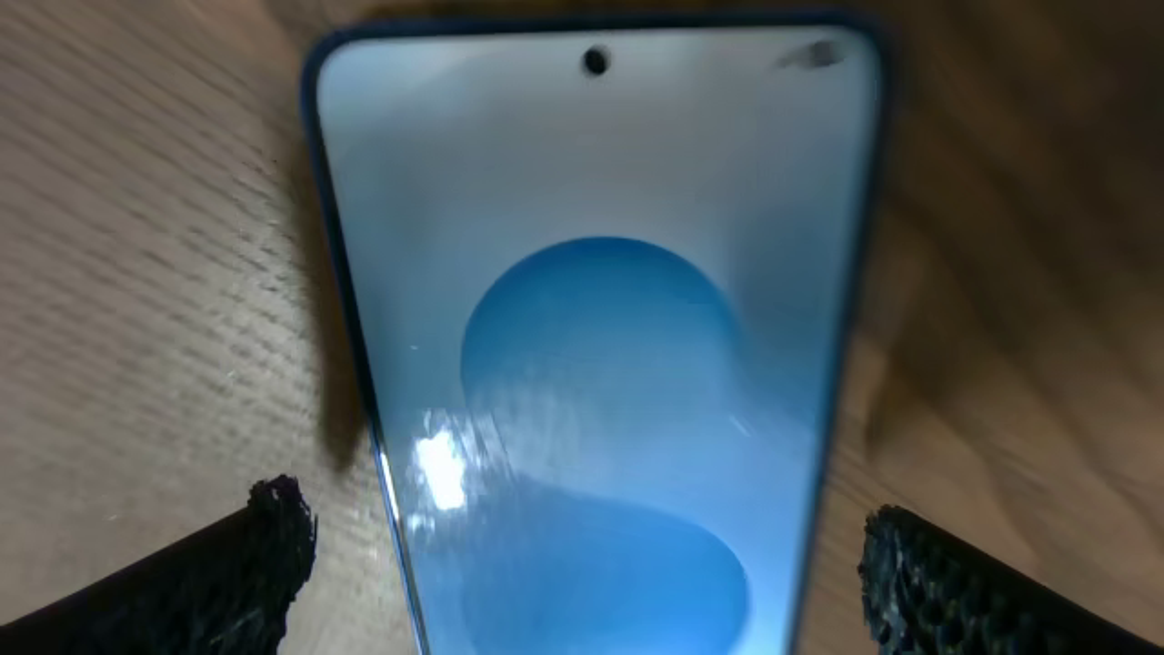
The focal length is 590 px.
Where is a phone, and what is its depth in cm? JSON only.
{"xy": [595, 175], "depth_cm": 8.1}
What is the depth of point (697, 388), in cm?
9.5
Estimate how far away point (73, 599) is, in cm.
6.3
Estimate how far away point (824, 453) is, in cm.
10.5
